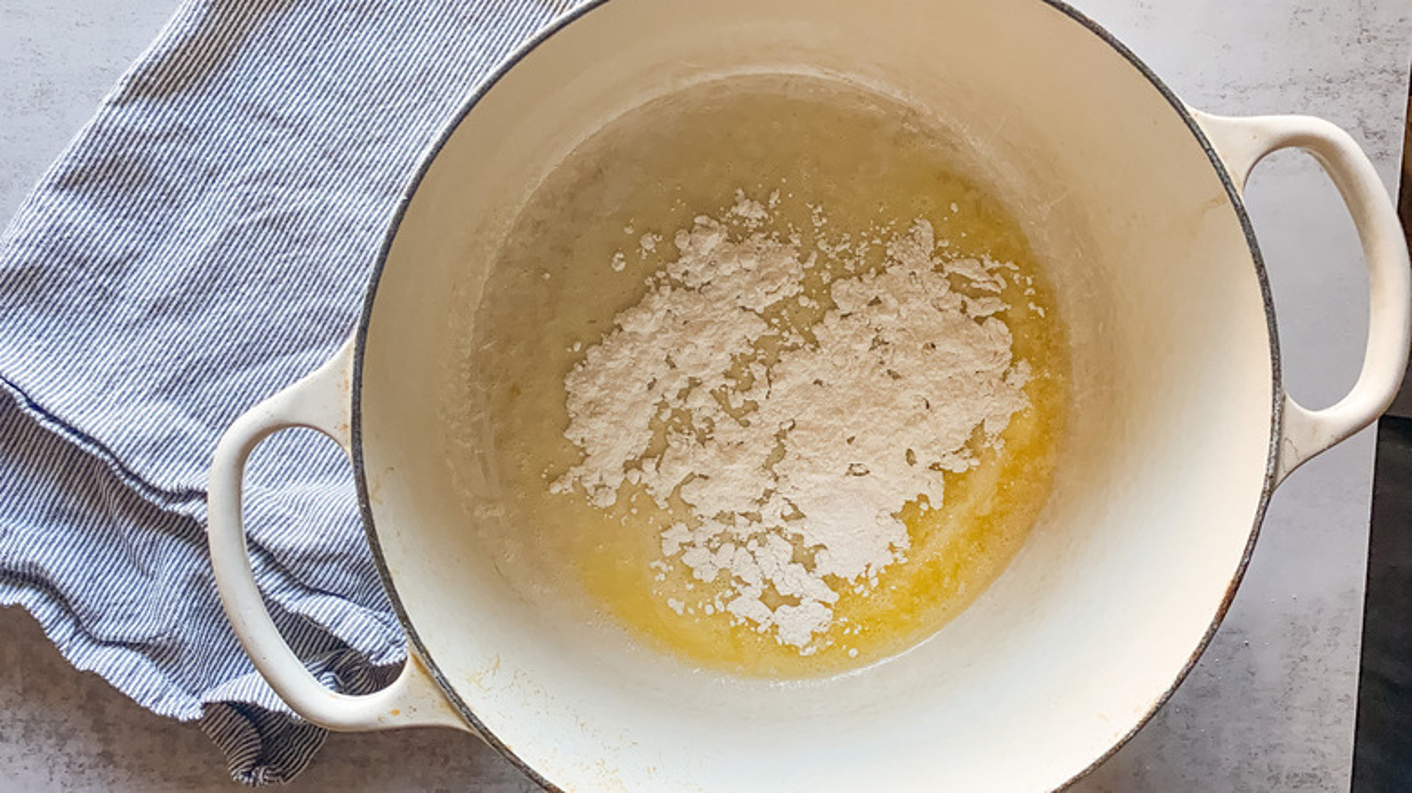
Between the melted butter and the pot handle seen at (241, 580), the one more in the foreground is the pot handle.
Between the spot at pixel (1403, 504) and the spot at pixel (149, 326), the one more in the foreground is the spot at pixel (149, 326).
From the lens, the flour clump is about 22 inches away.
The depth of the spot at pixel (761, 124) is 22 inches.
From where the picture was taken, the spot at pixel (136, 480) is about 20 inches away.
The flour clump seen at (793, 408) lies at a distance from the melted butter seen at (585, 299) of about 3 inches.
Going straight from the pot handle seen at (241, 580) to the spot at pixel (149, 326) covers 4 inches.
